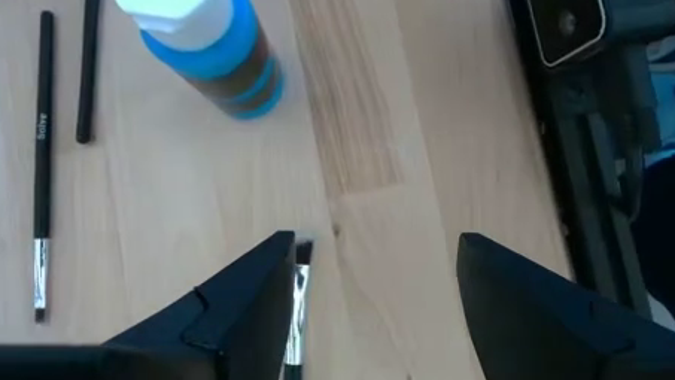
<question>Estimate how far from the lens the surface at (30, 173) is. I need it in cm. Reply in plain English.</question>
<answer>21.5 centimeters or so.</answer>
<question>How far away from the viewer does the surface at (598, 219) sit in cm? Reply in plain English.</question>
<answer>About 20.7 centimeters.</answer>
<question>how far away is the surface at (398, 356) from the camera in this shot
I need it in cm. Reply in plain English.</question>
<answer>20.7 centimeters, roughly.</answer>
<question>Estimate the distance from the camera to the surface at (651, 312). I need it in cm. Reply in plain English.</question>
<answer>It's 20.4 centimeters away.</answer>
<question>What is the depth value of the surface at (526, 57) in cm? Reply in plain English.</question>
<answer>Approximately 21.3 centimeters.</answer>
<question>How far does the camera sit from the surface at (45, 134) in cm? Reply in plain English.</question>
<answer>Looks like 21.2 centimeters.</answer>
